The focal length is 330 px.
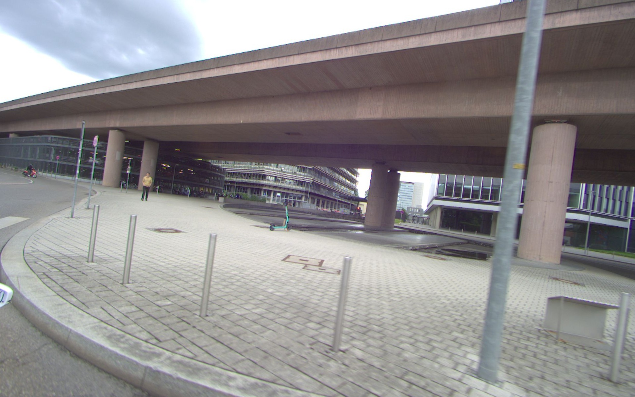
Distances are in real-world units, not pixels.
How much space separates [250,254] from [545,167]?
56.8 ft

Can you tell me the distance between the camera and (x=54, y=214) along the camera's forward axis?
10.7 m

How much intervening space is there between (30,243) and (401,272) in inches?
311

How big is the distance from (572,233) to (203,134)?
6486 cm

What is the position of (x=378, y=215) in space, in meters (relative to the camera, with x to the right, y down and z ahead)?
(7.07, 0.89, 38.91)

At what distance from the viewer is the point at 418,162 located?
36922 mm

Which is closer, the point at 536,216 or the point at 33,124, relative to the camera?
the point at 536,216

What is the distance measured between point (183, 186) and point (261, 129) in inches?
1261

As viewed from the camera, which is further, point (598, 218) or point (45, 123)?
point (45, 123)

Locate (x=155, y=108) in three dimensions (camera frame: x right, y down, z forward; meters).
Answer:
(-19.33, -11.25, 38.56)

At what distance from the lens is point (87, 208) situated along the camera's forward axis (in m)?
13.7

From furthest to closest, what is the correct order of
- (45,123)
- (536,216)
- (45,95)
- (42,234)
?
(45,123), (45,95), (536,216), (42,234)

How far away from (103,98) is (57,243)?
41323 mm

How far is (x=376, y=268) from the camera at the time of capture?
8.15m

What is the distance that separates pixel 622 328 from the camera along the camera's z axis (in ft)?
18.7

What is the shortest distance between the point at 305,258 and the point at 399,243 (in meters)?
9.56

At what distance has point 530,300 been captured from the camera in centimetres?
694

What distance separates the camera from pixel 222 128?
3393cm

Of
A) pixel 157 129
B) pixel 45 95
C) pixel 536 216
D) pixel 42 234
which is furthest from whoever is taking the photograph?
pixel 45 95

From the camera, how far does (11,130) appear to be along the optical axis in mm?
71509

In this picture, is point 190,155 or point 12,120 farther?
point 12,120

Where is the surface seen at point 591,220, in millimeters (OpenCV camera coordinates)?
(44173, 2114, 52884)

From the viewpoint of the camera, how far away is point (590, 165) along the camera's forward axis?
28.5 metres
